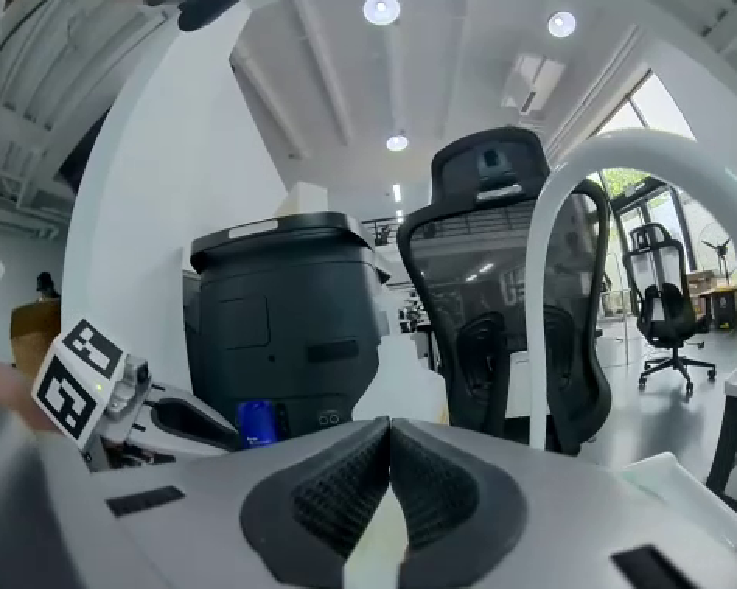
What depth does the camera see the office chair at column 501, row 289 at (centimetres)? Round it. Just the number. 52
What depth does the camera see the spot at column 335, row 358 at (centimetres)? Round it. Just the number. 54
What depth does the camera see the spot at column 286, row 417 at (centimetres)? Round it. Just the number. 53
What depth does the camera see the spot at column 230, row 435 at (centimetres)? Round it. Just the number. 22
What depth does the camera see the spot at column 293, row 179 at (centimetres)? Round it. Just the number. 618
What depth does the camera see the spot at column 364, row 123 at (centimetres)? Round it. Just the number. 525
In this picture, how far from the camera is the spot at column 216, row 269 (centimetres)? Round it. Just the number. 59
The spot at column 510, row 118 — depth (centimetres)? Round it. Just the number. 447
